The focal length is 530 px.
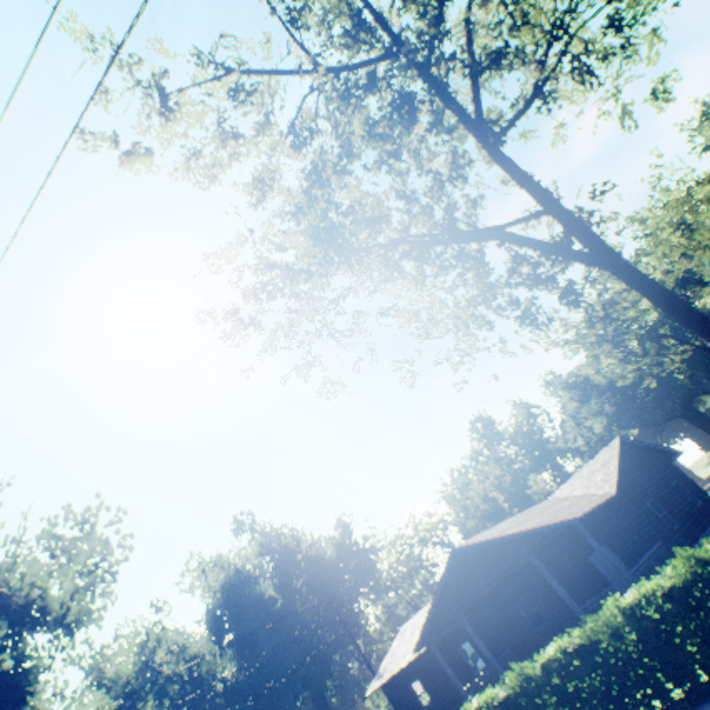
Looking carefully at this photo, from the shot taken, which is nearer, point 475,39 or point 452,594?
point 475,39

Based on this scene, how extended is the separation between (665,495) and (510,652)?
11402 mm

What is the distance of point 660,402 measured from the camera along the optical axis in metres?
80.7

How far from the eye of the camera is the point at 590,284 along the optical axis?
64.7 feet

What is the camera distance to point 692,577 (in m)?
12.3

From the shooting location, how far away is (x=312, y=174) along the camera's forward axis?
15.9m

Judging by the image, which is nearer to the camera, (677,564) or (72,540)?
(677,564)

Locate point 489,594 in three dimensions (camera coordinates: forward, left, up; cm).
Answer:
(2769, -654, -1205)

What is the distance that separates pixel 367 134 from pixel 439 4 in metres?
3.92

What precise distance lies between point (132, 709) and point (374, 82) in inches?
3368

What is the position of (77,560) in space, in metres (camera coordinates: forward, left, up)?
(20.00, 11.08, -8.15)

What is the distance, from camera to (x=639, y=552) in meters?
25.3

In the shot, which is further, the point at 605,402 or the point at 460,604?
the point at 605,402

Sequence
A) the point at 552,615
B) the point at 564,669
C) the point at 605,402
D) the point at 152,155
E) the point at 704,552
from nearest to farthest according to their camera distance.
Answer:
1. the point at 704,552
2. the point at 564,669
3. the point at 152,155
4. the point at 552,615
5. the point at 605,402

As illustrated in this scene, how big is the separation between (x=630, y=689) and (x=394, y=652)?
1044 inches

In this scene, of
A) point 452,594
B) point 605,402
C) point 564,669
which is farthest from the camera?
point 605,402

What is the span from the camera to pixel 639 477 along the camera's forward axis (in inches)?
1147

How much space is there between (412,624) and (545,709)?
26.0 meters

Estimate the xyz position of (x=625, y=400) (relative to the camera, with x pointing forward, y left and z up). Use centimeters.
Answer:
(8185, -3842, -662)

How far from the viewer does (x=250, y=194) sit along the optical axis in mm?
15240

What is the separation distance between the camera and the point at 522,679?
559 inches

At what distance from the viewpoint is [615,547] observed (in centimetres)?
2589

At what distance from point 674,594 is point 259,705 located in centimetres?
8254
